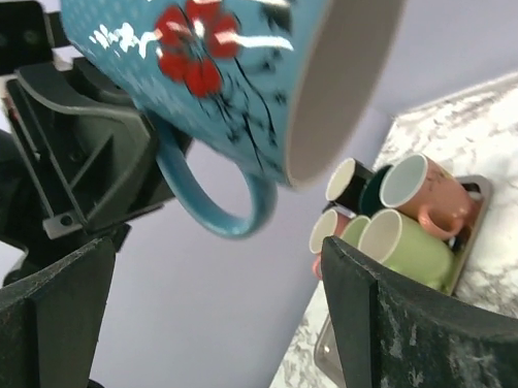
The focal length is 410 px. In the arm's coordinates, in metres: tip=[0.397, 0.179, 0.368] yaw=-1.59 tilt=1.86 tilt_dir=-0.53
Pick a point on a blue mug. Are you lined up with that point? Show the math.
Blue mug: pixel (250, 44)
Where the gripper would land if lowered vertically: right of the picture
Gap right in the picture ≈ 0.062 m, ignoring height (the point only appears left of the landing spot because of the viewpoint)
Gap up in the picture ≈ -0.048 m
Picture right, in the arm's axes = (cos(yaw), sin(yaw)) = (cos(-1.59), sin(-1.59)) = (-0.019, -1.000)
Picture up, in the arm's axes = (-sin(yaw), cos(yaw)) = (1.000, -0.019)
Move = gap right × picture right + gap up × picture up = 0.062 × (-0.019, -1.000) + (-0.048) × (1.000, -0.019) = (-0.049, -0.061) m
New position = tip + move = (0.397, 0.179) + (-0.049, -0.061) = (0.348, 0.118) m
Distance to move = √((-0.049)² + (-0.061)²) = 0.078 m
Lined up (within 0.02 m)? 0.078 ≥ 0.02, so no
